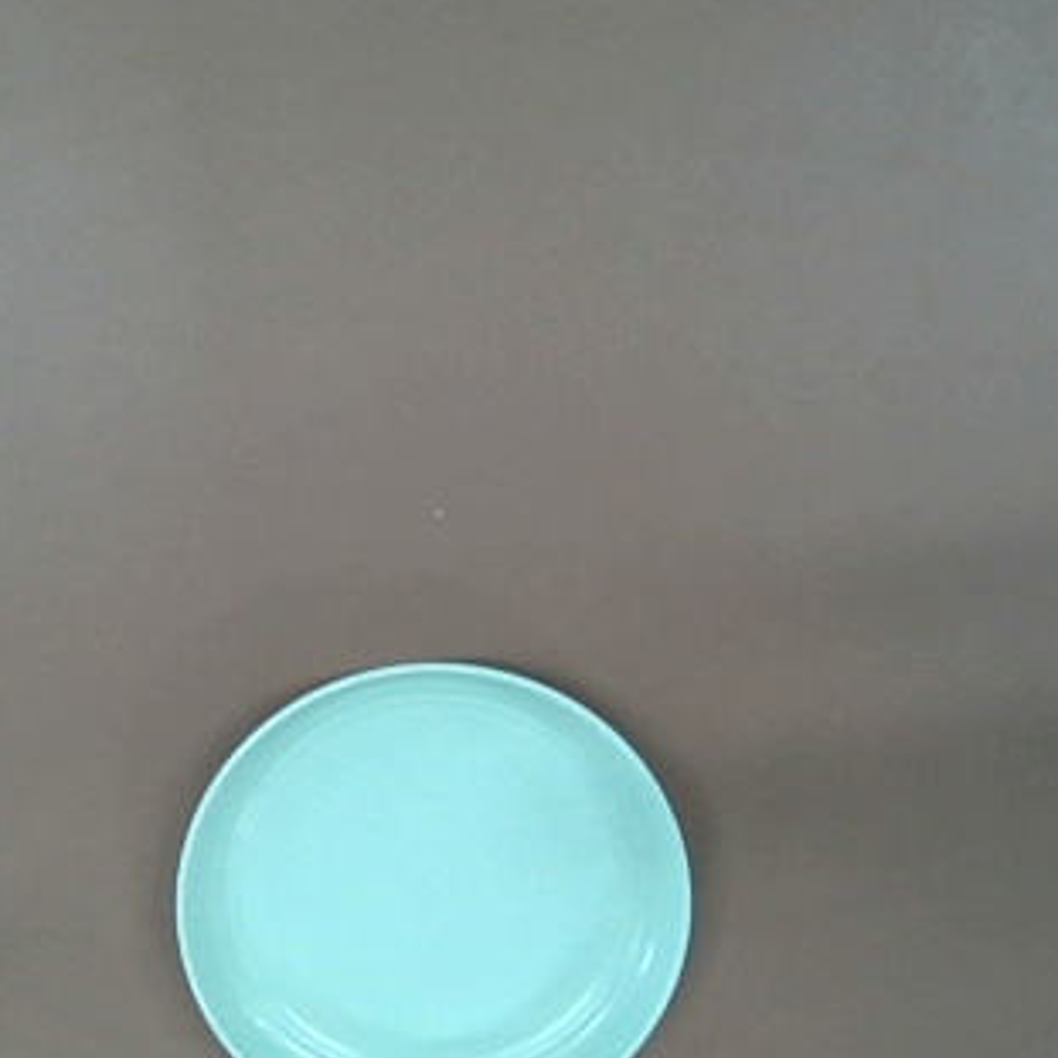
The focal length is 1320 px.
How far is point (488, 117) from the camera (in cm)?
46.6
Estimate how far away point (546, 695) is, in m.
0.489
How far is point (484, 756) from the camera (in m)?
0.513
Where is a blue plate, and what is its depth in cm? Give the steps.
Location: (437, 869)
Opposite edges: (178, 903), (688, 903)
Size in pixels = 688 - 178 = 510 px
Real size ≈ 19.7 cm
Distance from the camera = focal length * real size / size in pixels = 1320 * 19.7 / 510 = 51.0 cm
